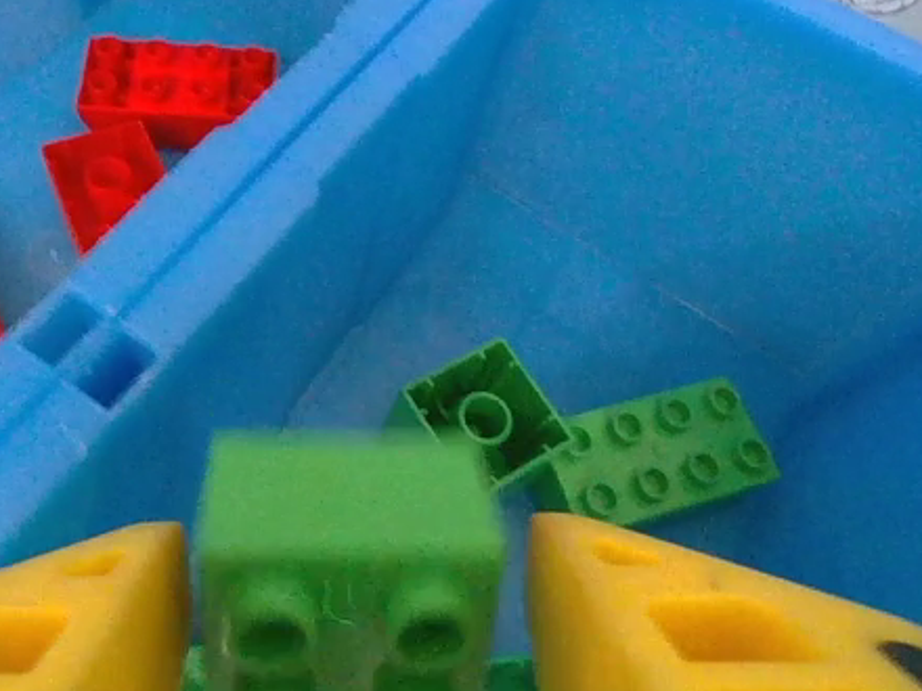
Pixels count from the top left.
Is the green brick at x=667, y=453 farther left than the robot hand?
Nope
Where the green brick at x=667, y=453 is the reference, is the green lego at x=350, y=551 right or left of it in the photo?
Left
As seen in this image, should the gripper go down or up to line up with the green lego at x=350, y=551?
Up
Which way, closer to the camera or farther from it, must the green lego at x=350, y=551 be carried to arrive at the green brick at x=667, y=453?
Farther
